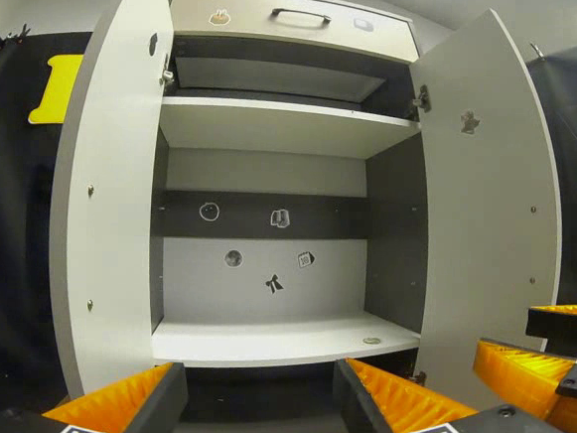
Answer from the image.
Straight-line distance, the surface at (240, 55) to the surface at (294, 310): 653 millimetres.
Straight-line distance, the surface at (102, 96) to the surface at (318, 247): 610 millimetres.
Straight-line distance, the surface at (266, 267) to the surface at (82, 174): 559 millimetres.
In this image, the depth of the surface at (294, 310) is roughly 718 millimetres.
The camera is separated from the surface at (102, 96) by 210 millimetres.
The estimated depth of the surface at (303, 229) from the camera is 741 millimetres.
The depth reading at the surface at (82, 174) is 189 millimetres.
